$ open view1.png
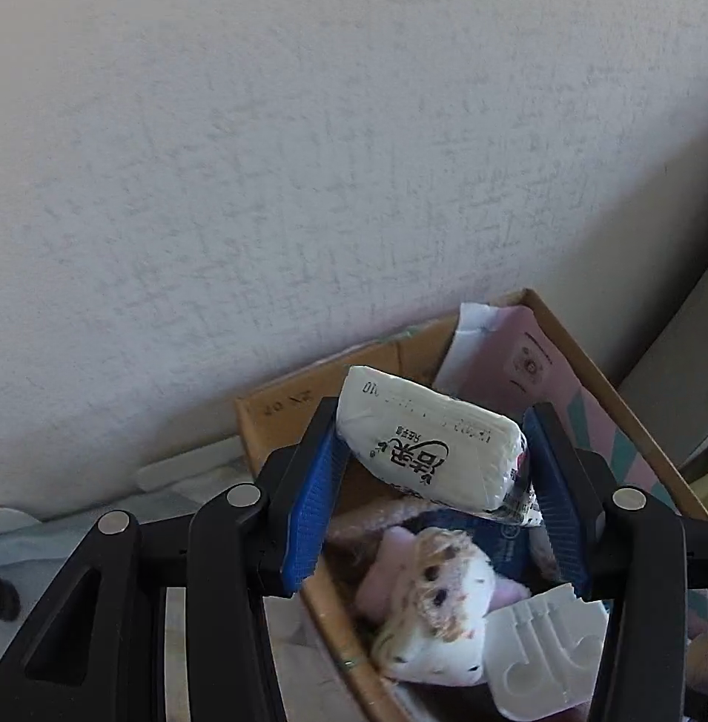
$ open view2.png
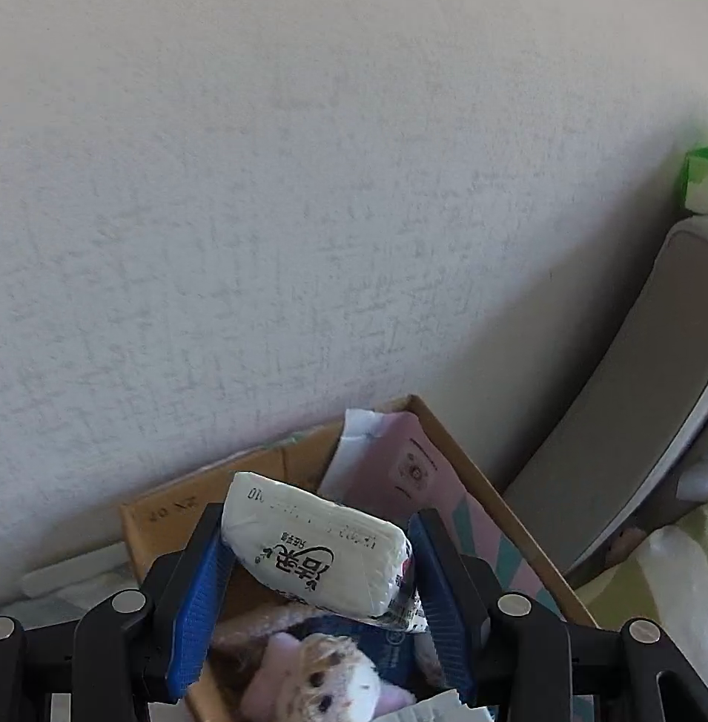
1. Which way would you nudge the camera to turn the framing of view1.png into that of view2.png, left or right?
right
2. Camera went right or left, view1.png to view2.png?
right
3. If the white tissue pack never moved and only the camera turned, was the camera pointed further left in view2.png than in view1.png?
no
